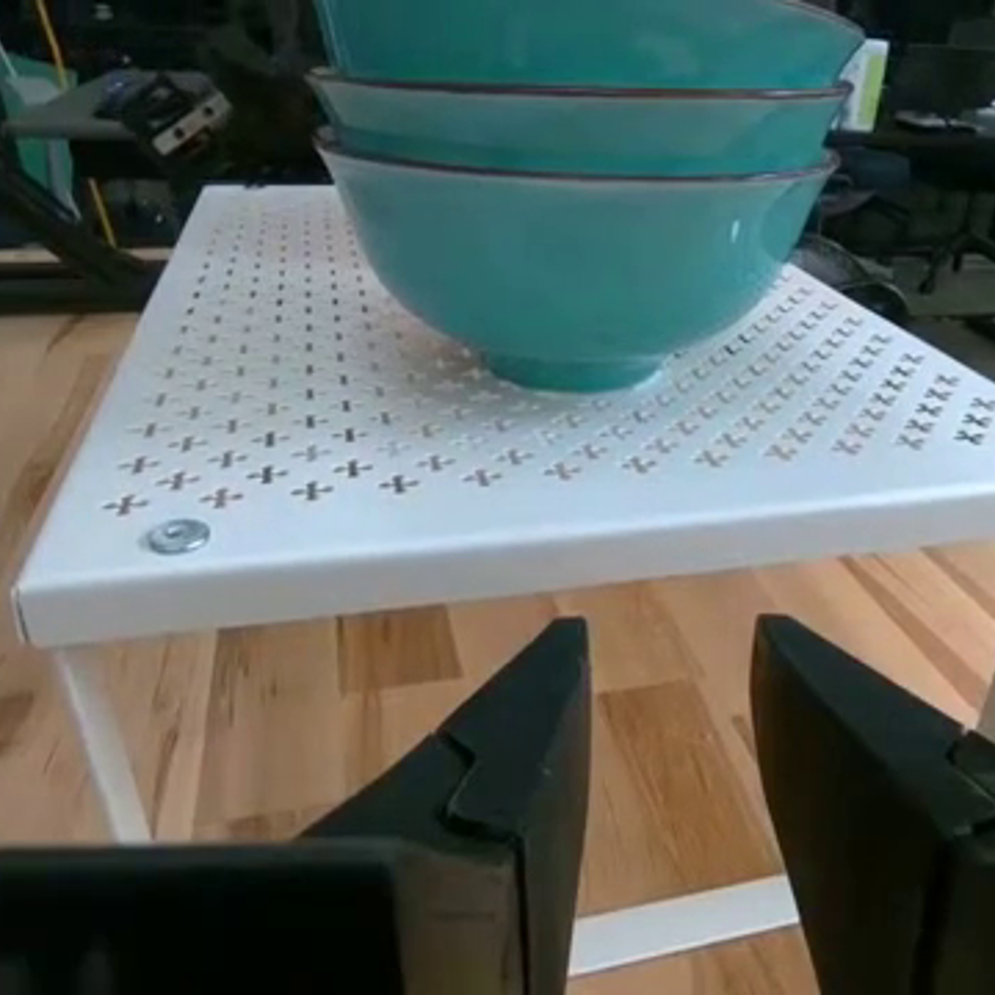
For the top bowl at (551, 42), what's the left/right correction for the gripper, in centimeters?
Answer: 1.9 to the left
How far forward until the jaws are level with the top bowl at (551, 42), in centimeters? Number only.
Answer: 7.5
